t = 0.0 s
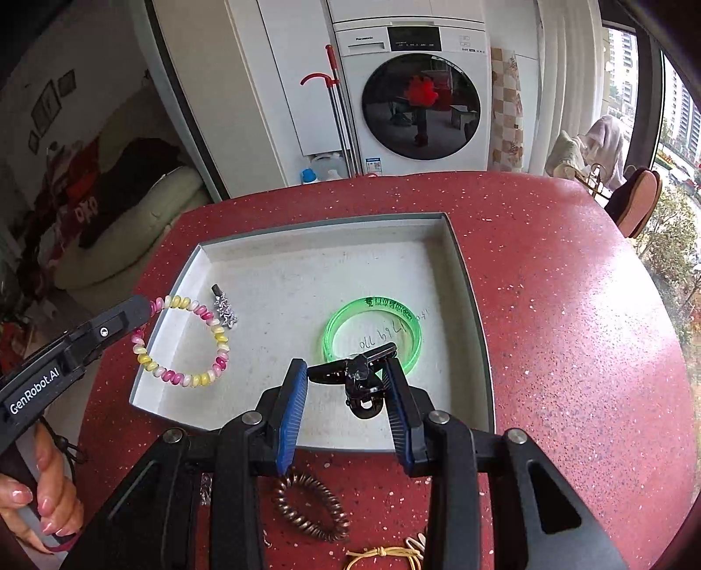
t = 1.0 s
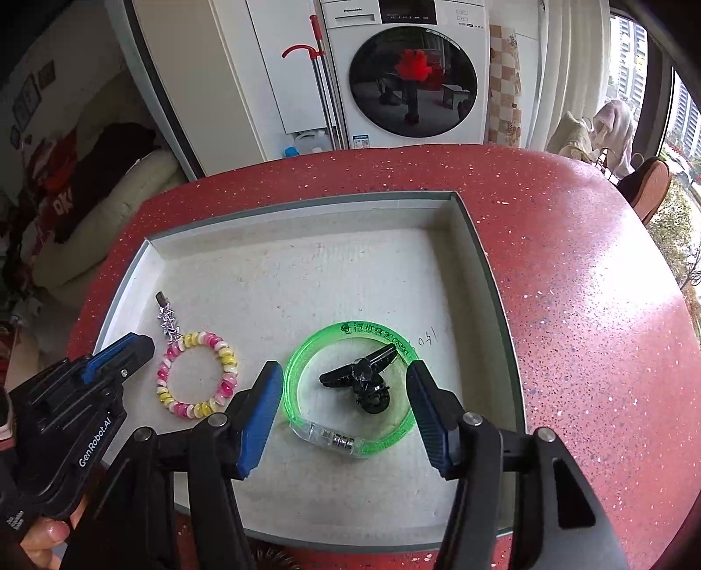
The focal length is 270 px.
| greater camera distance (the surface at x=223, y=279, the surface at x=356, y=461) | The surface at x=223, y=279. |
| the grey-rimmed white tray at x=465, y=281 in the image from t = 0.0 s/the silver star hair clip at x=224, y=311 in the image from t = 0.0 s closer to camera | The grey-rimmed white tray. |
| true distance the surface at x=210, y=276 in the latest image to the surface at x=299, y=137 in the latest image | 106.7 cm. |
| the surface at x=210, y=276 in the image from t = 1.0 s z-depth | 21.3 cm. |
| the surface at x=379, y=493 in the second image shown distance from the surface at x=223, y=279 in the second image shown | 19.1 cm. |
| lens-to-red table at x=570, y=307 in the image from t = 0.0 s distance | 19.1 cm. |
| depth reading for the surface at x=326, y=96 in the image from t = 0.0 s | 88.2 cm. |
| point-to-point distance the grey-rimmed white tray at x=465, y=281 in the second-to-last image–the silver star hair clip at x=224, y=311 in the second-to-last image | 22.3 cm. |
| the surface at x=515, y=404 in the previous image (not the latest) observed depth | 15.9 cm. |
